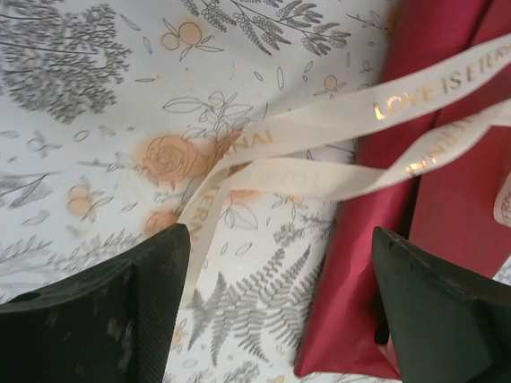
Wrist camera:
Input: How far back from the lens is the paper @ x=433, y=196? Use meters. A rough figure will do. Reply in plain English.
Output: Approximately 0.24 meters.
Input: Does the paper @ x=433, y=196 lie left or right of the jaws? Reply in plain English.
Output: Pretty sure it's right.
